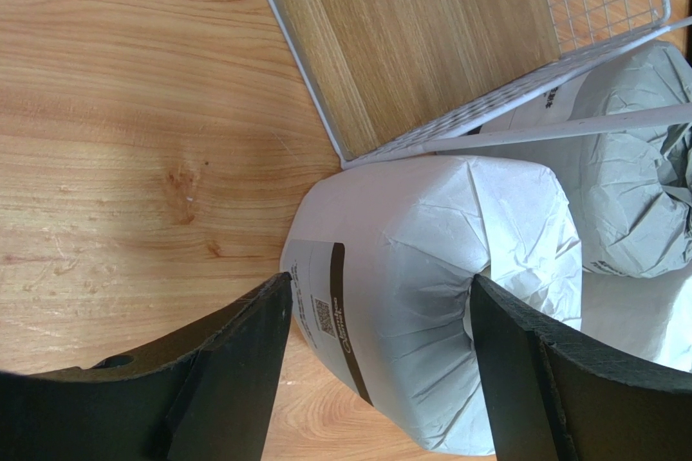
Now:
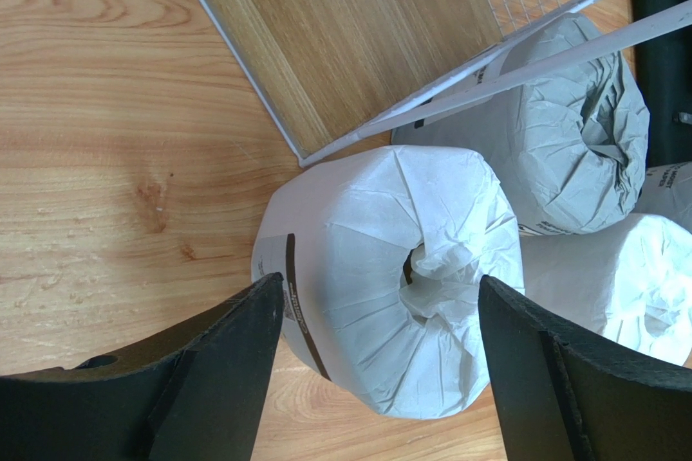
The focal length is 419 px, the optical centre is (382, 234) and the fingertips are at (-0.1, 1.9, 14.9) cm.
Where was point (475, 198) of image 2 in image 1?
[546, 220]
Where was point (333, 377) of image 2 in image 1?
[377, 405]
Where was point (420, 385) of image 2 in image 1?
[476, 422]
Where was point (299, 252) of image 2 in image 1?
[349, 266]
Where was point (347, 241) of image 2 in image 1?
[412, 262]
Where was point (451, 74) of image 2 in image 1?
[517, 90]
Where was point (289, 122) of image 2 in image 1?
[337, 120]
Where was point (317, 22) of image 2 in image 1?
[378, 15]
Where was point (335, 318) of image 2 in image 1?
[392, 346]
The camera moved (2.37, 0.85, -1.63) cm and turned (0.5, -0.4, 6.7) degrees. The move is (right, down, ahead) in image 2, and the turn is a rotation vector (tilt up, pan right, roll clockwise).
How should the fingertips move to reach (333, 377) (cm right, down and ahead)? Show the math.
Same point in image 1: (377, 405)
Lens distortion: small
Without the rotation = (377, 405) rotated by (-0.5, 0.4, -6.7) degrees = (400, 409)
Shift in x = 400 - 333 = 67 px
Pixels from centre = 400 - 382 = 18 px
Depth = (focal length · move right - pixels from centre · move ahead) / shift = (419 · 2.37 - 18 · (-1.63)) / 67 = (993.03 - (-29.34)) / 67 = 1022.37 / 67 = 15.3 cm
Right of the camera = (x - centre x) · depth / focal length = (333 - 382) · 15.3 / 419 = -1.8 cm
Down from the camera = (y - centre y) · depth / focal length = (377 - 234) · 15.3 / 419 = 5.2 cm
From the fingertips = (right, down, depth) - fingertips = (-1.8, 5.2, 15.3) - (-0.1, 1.9, 14.9) = (-1.7, 3.3, 0.4) cm
Would the fingertips close on that exact spot? no
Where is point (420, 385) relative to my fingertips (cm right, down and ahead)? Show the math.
Same point in image 1: (476, 422)
Lens distortion: small
Without the rotation = (476, 422) rotated by (-0.5, 0.4, -6.7) degrees = (501, 414)
Shift in x = 501 - 420 = 81 px
Pixels from centre = 501 - 382 = 119 px
Depth = (focal length · move right - pixels from centre · move ahead) / shift = (419 · 2.37 - 119 · (-1.63)) / 81 = (993.03 - (-193.97)) / 81 = 1187 / 81 = 14.7 cm
Right of the camera = (x - centre x) · depth / focal length = (420 - 382) · 14.7 / 419 = 1.3 cm
Down from the camera = (y - centre y) · depth / focal length = (385 - 234) · 14.7 / 419 = 5.3 cm
From the fingertips = (right, down, depth) - fingertips = (1.3, 5.3, 14.7) - (-0.1, 1.9, 14.9) = (1.4, 3.4, -0.2) cm
Would the fingertips close on that exact spot? no
